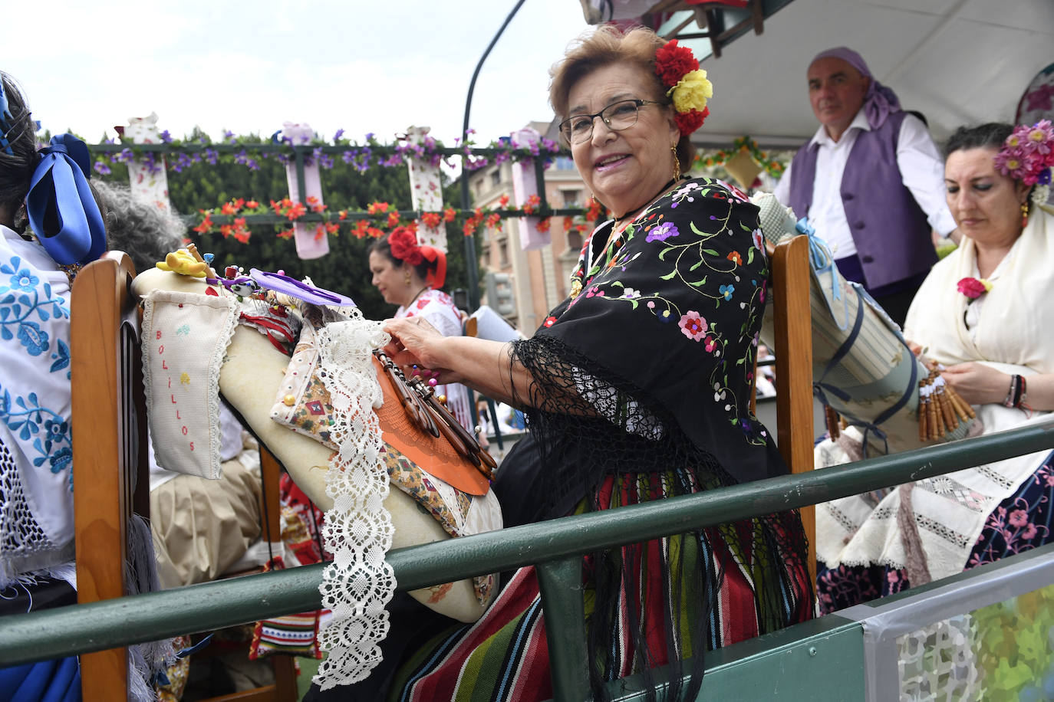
[INFO] distance the blue ribbon bow at (65, 203) to the patterned fabric pouch at (185, 378): 30 centimeters
[INFO] the patterned fabric pouch at (185, 378) length: 19 centimeters
[INFO] distance from camera to the patterned fabric pouch at (185, 378): 99 centimeters
[INFO] the blue ribbon bow camera range: 112 centimeters
